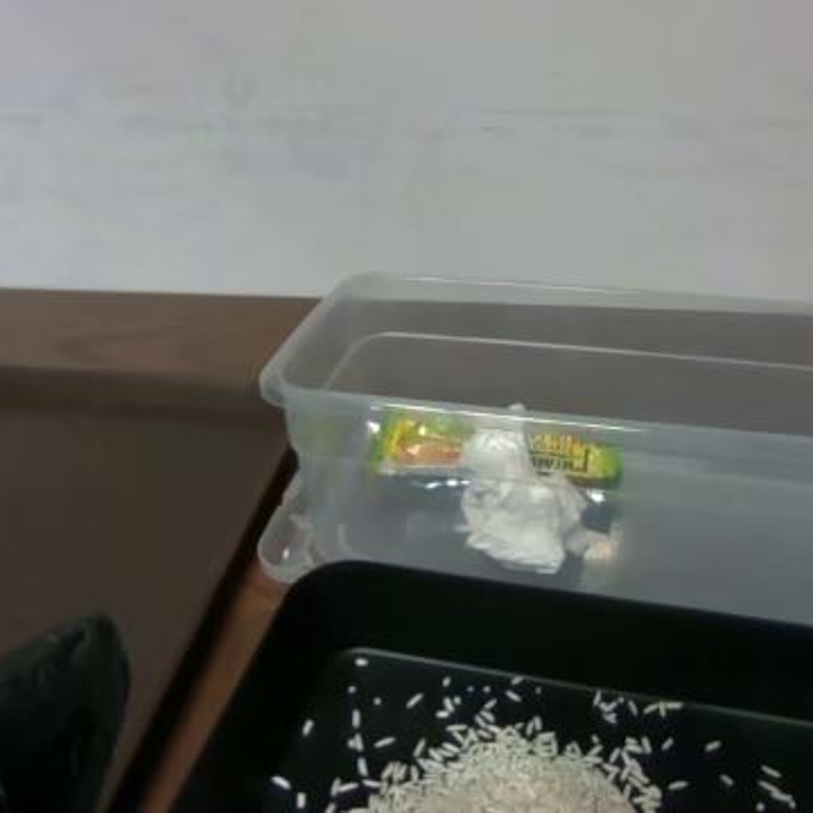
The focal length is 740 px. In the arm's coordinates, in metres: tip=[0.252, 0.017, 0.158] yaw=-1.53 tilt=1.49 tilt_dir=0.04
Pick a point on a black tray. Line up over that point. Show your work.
Black tray: at (482, 633)
Where the gripper would land: below the picture
Offset right in the picture ≈ 0.002 m
Offset up in the picture ≈ 0.139 m
Picture right, in the arm's axes = (cos(yaw), sin(yaw)) = (cos(-1.53), sin(-1.53)) = (0.041, -0.999)
Picture up, in the arm's axes = (-sin(yaw), cos(yaw)) = (0.999, 0.041)
Move = offset right × picture right + offset up × picture up = 0.002 × (0.041, -0.999) + 0.139 × (0.999, 0.041) = (0.139, 0.004) m
Target = tip + move = (0.252, 0.017) + (0.139, 0.004) = (0.391, 0.021) m
Distance to move = √(0.139² + 0.004²) = 0.139 m
Lined up already (within 0.02 m)? 0.139 ≥ 0.02, so no
